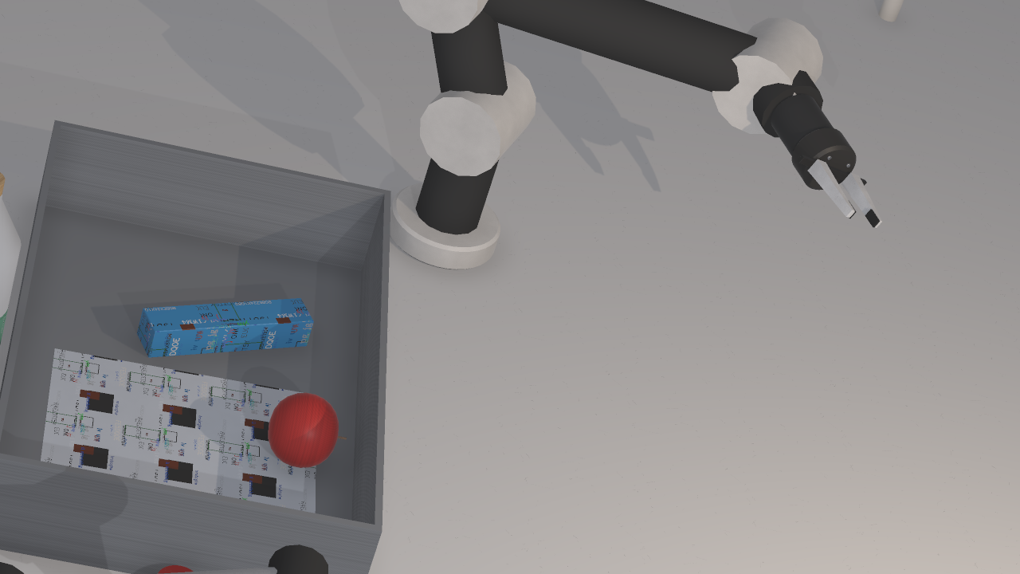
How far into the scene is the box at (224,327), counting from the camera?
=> 324 centimeters
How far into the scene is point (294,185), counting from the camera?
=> 338 centimeters
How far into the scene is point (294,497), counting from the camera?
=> 310 centimeters
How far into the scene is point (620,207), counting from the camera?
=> 372 centimeters
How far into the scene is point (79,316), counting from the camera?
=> 325 centimeters
